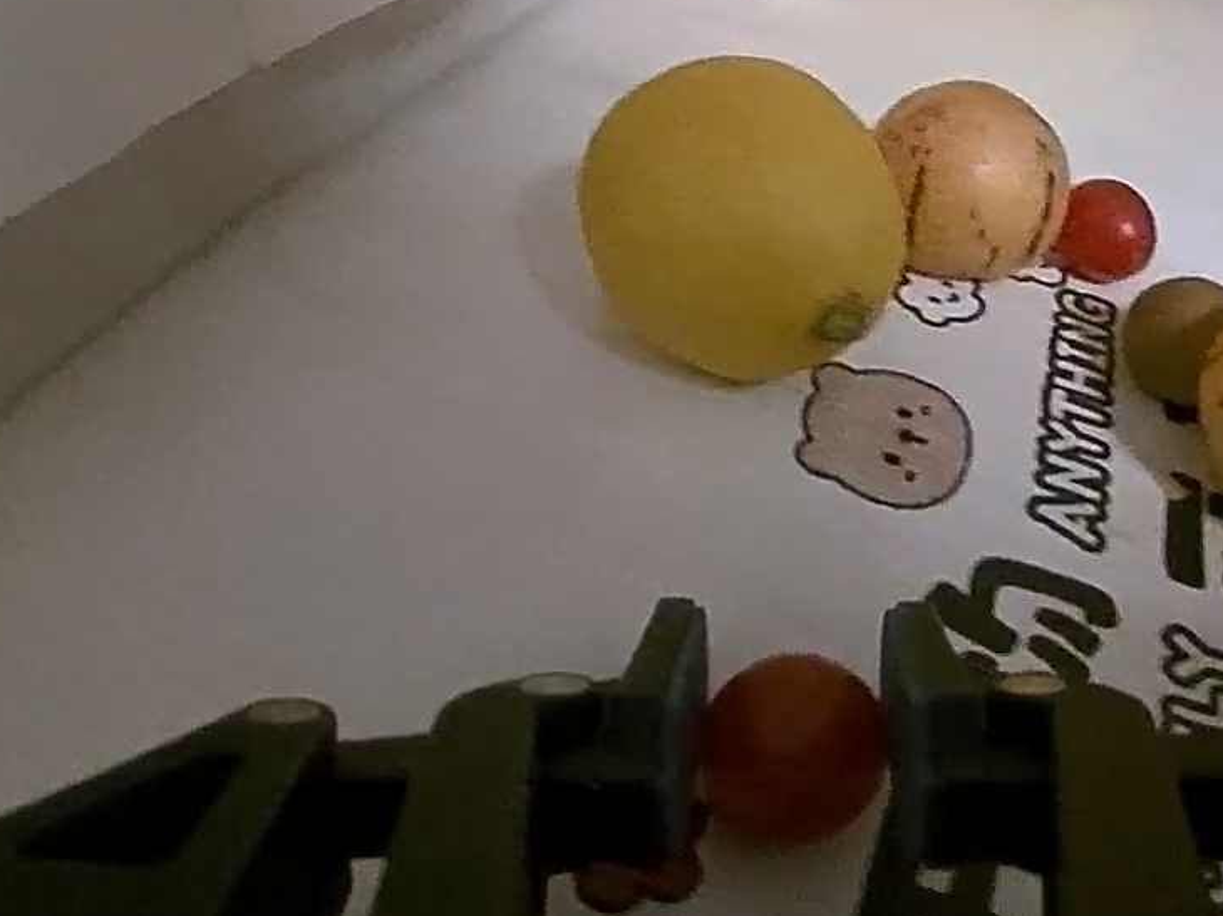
Operator: If this photo were rotated 90 degrees clockwise, would the lemon located at <739, 210> end up above or below the red cherry tomato located at <1111, 225>?
Robot: above
Operator: Slicing the image top to bottom at a point between the lemon located at <739, 210> and the red cherry tomato located at <1111, 225>, would the red cherry tomato located at <1111, 225> be in the left or right half?
Robot: right
